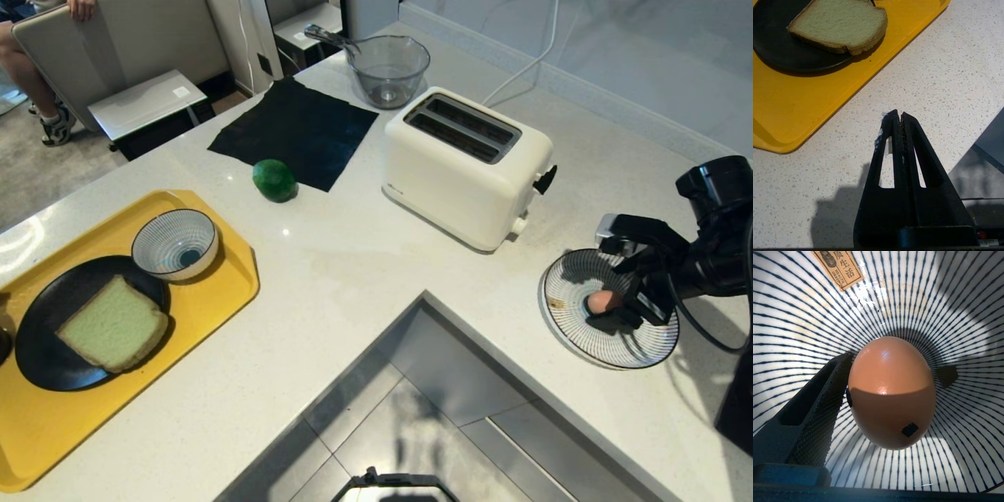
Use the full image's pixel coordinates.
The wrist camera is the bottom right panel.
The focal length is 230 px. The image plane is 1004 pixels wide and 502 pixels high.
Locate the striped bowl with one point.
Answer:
(780, 321)

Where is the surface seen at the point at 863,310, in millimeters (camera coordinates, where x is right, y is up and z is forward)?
(-7, 36, 125)

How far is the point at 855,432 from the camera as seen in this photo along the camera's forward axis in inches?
6.26

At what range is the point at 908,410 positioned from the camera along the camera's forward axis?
9.6cm

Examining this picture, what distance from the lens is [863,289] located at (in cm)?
12.0

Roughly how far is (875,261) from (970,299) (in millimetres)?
52

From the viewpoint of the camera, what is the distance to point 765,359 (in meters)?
0.134

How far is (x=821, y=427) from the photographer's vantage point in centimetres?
9.5

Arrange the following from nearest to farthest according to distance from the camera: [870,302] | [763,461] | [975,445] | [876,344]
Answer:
1. [763,461]
2. [876,344]
3. [870,302]
4. [975,445]

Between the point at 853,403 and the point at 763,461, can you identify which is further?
the point at 853,403

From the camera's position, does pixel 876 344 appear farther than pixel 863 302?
No

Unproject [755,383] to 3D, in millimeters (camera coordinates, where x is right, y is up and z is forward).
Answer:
(-66, -4, 136)

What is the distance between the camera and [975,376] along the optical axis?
0.132 meters

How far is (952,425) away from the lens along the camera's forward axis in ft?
0.485

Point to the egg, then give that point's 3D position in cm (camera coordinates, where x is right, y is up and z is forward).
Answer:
(892, 392), at (0.6, -0.7, 9.5)

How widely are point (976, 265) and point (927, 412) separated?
0.075 m

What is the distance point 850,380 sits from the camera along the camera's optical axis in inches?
4.14

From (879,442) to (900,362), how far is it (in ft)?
0.125

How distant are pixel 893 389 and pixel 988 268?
0.075 meters
